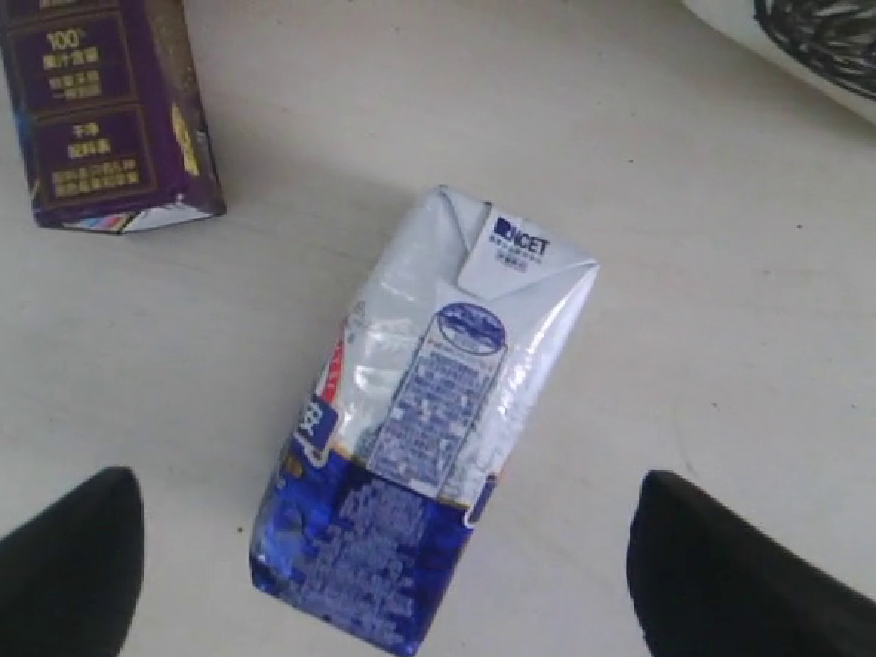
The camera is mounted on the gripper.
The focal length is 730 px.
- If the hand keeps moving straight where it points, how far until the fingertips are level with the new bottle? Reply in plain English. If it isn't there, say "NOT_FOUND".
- NOT_FOUND
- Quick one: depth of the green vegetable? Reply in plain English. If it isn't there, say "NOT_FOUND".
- NOT_FOUND
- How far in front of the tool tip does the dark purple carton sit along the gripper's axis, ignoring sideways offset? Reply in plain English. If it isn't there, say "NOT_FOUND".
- I'd say 6.4 centimeters.
